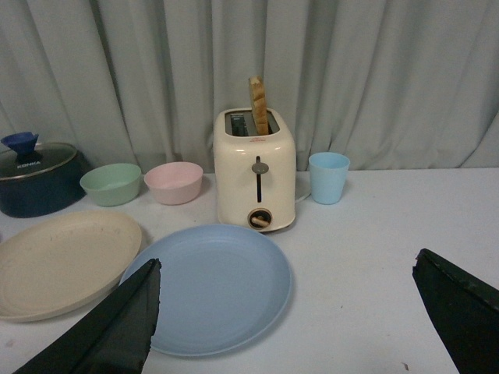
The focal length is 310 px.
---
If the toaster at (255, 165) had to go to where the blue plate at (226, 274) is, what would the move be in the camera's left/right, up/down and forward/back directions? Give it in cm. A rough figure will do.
4 left; 16 down; 1 back

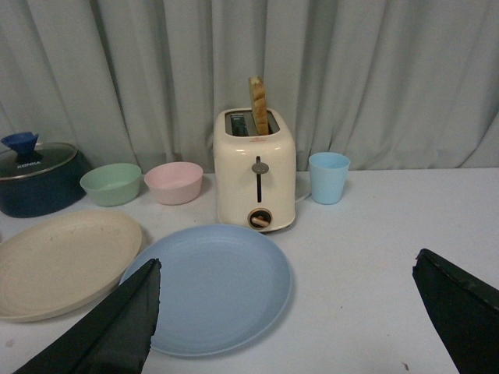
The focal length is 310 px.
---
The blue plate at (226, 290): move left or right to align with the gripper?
right

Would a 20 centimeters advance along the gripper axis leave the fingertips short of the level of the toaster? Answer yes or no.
yes

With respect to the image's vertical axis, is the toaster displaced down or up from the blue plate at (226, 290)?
up

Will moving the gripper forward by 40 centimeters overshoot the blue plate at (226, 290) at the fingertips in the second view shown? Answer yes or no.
yes

